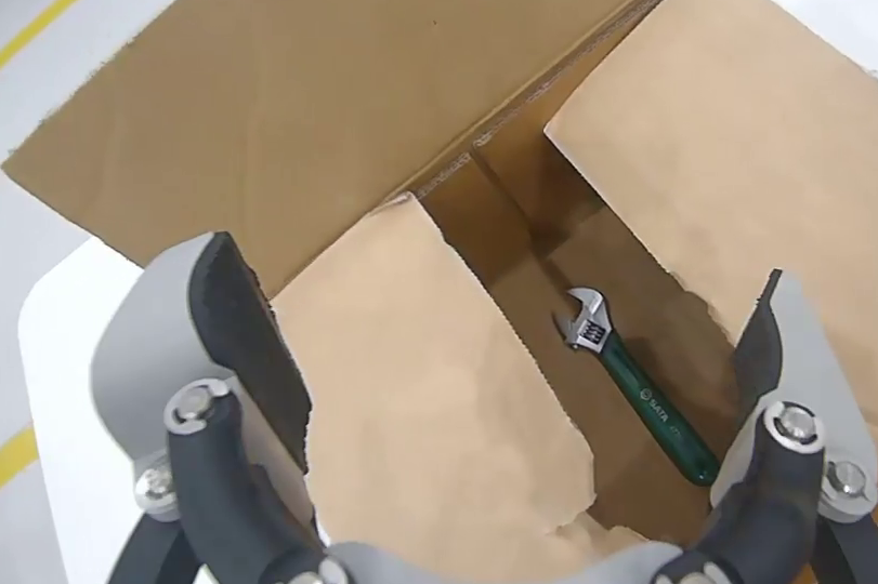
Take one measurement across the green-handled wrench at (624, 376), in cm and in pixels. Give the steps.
Physical size ≈ 13.6 cm
Edges: (578, 310), (700, 484)
Apparent size = √((700 − 578)² + (484 − 310)²) = 213 px
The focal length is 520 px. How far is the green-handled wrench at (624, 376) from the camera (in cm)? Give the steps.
Depth = focal length × physical size / apparent size = 520 × 13.6 / 213 = 33.2 cm
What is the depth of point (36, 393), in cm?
50.2
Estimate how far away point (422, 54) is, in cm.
23.3
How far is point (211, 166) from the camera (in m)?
0.223
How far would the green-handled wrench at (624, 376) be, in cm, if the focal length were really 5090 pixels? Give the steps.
Depth = focal length × physical size / apparent size = 5090 × 13.6 / 213 = 325.0 cm
